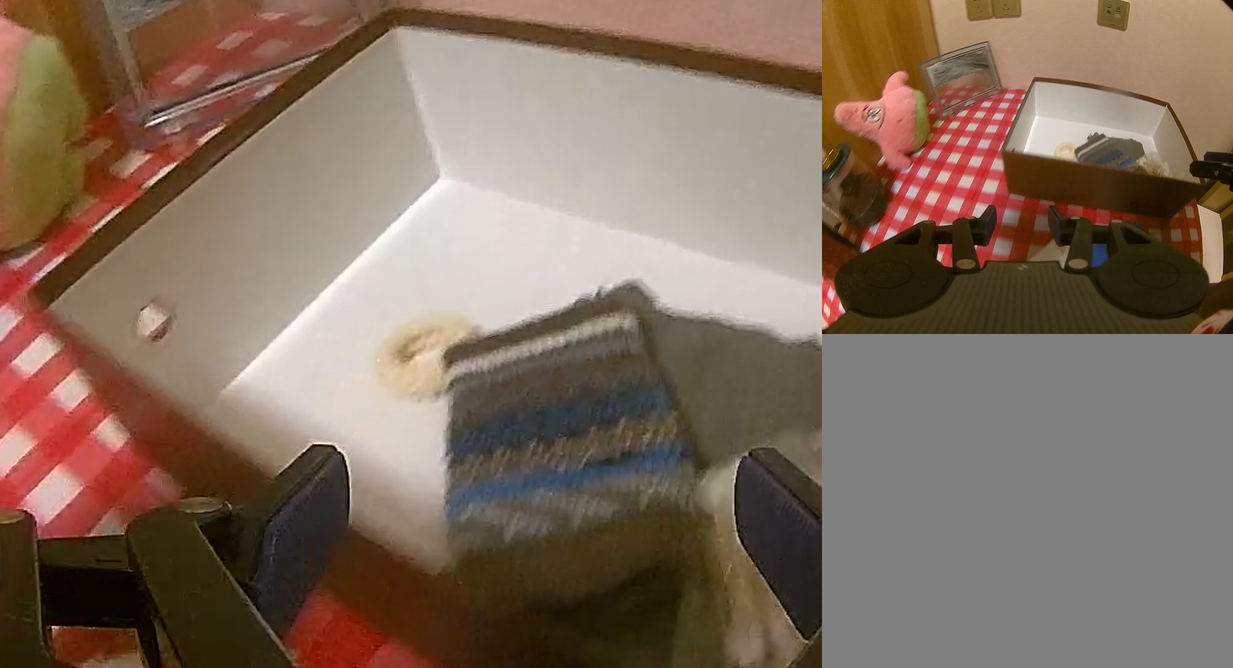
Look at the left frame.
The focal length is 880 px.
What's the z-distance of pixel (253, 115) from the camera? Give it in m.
0.415 meters

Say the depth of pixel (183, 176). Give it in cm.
39.7 centimeters

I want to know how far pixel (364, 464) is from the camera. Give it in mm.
398 millimeters

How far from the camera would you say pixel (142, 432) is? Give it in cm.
36.7 centimeters

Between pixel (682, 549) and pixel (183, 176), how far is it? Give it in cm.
26.5 centimeters

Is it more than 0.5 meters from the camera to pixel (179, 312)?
No

